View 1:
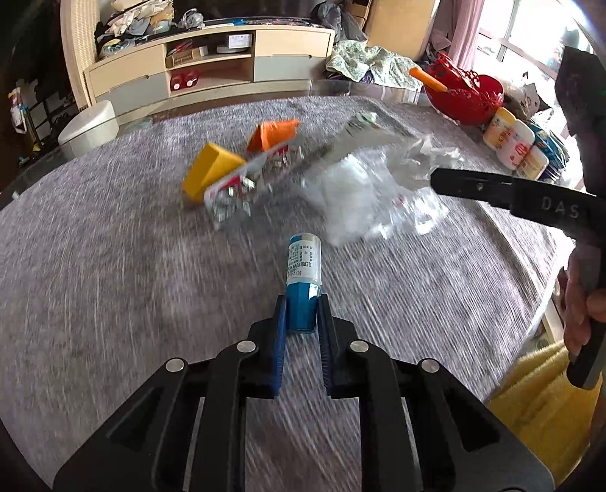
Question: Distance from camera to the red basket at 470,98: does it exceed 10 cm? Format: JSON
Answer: {"answer": true}

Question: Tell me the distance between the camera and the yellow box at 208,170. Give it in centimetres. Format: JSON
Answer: {"answer_cm": 14.2}

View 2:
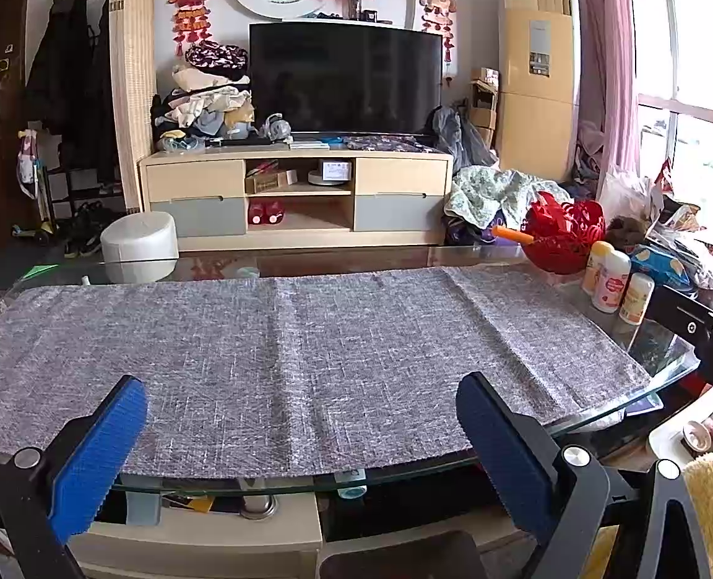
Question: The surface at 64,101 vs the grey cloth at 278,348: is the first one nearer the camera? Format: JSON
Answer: {"answer": false}

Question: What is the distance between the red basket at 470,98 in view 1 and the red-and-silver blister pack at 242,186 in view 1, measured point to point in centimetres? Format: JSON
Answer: {"answer_cm": 48.4}

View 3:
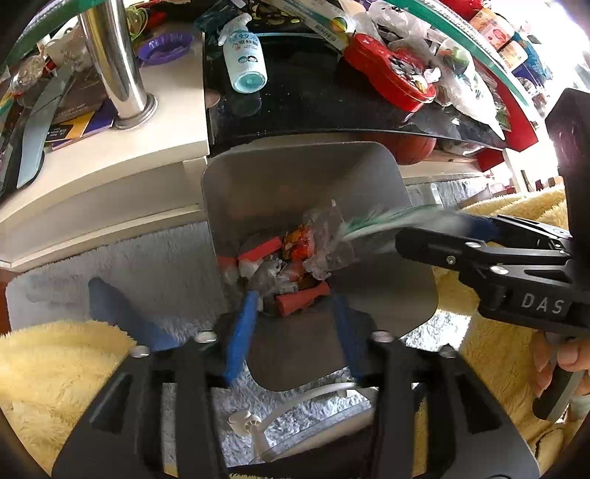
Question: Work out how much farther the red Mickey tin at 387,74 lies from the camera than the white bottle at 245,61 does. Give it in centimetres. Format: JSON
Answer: {"answer_cm": 5.8}

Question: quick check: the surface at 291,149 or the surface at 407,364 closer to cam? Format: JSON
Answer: {"answer": "surface at 407,364"}

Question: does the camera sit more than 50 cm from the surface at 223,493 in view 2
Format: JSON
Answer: {"answer": false}

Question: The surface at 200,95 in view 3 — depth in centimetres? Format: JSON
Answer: {"answer_cm": 18.6}

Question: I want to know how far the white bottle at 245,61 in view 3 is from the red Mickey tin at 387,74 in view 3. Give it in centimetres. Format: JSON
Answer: {"answer_cm": 19.2}

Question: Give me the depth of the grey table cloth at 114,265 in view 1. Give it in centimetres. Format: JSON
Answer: {"answer_cm": 12.3}

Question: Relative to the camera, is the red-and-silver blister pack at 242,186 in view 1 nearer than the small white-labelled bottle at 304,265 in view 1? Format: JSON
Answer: {"answer": false}

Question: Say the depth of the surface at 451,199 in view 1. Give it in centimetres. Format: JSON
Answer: {"answer_cm": 20.7}

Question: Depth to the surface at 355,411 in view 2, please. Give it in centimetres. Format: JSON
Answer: {"answer_cm": 38.8}

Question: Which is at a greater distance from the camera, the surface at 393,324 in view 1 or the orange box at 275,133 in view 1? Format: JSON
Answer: {"answer": "orange box at 275,133 in view 1"}

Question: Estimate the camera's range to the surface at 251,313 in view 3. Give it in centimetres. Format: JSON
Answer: {"answer_cm": 10.0}

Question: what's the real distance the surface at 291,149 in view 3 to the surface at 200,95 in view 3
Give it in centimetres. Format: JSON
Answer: {"answer_cm": 11.9}

